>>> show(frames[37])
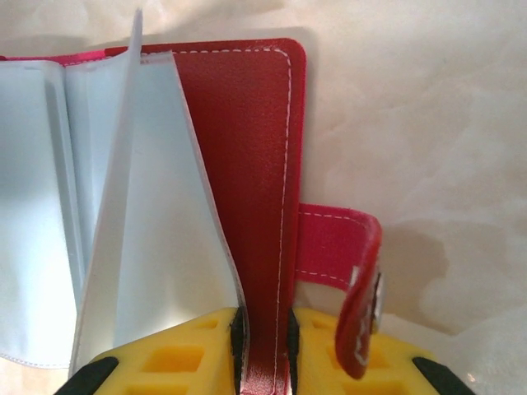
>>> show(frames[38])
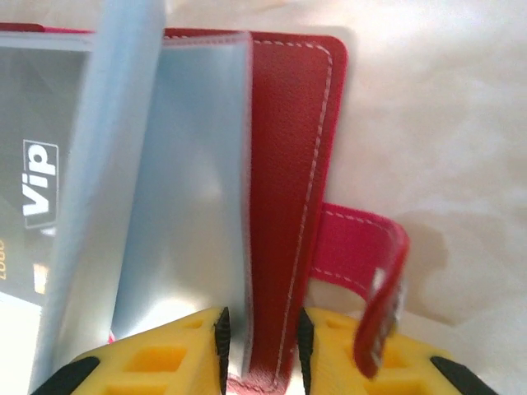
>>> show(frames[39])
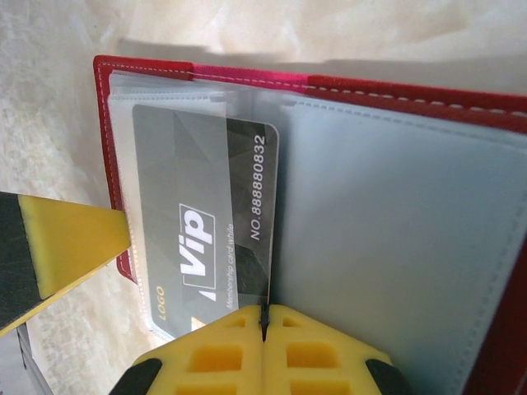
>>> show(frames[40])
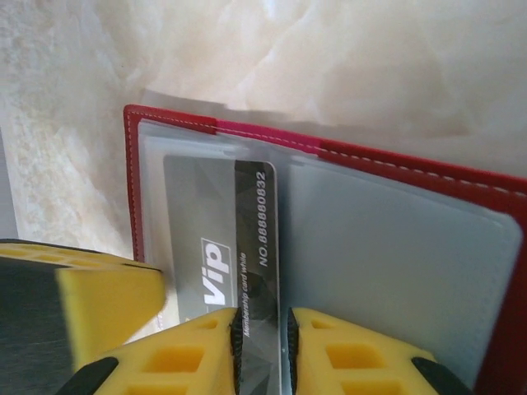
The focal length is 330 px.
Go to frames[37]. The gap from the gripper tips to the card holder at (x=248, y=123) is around 5.7 cm.
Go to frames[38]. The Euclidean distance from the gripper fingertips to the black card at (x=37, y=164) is 8.8 cm.
